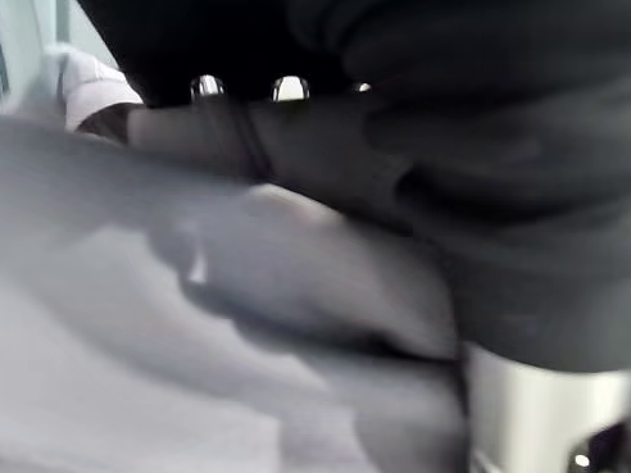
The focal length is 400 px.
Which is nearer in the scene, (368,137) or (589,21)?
(589,21)

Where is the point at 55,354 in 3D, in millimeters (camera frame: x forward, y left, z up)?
(75, 50, -23)

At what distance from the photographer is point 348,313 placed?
0.240ft

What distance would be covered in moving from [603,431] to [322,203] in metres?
0.061

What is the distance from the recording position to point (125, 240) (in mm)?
79

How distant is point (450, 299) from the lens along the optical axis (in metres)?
0.071

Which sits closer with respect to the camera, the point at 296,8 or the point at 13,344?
the point at 296,8

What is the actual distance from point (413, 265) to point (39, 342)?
73 mm

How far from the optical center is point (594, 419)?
0.209ft

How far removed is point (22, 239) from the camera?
8.0cm

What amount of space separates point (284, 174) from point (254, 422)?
49 mm

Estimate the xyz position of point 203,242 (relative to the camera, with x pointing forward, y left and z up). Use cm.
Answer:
(7.7, 2.2, -0.1)

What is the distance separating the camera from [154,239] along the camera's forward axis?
3.11 inches

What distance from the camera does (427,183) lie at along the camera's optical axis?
0.200 ft

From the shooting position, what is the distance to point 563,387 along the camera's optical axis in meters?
0.062

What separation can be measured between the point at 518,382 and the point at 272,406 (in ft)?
0.138

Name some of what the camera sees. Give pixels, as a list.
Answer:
- grey garment (72, 331)
